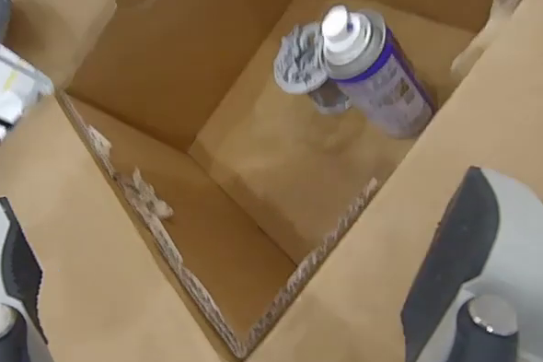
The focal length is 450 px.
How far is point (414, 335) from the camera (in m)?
0.09
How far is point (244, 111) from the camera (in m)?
0.43
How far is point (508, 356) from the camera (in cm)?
7.0
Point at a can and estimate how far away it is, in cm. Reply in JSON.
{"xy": [368, 64], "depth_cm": 25.4}
